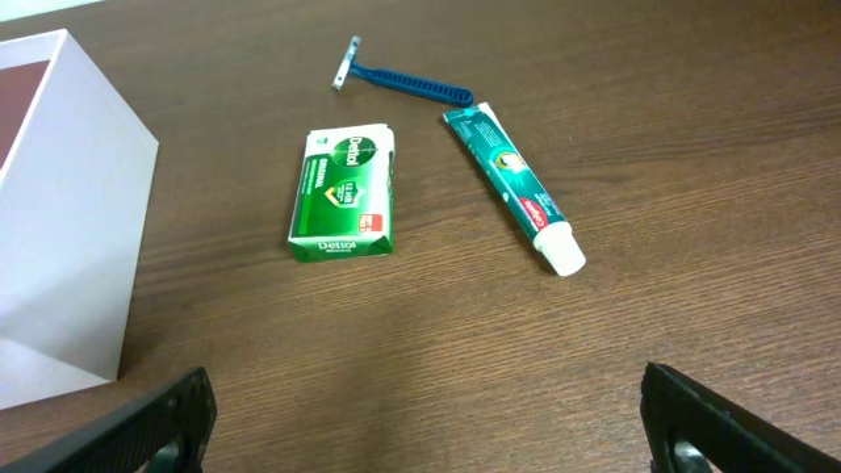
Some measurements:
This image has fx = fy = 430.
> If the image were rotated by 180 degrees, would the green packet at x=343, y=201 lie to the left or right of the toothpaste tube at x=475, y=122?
right
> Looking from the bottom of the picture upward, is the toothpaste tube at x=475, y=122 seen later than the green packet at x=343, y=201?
yes
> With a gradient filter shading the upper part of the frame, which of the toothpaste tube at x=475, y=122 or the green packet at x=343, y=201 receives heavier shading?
the toothpaste tube
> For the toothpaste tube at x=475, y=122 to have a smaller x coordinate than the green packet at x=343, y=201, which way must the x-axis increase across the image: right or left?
left
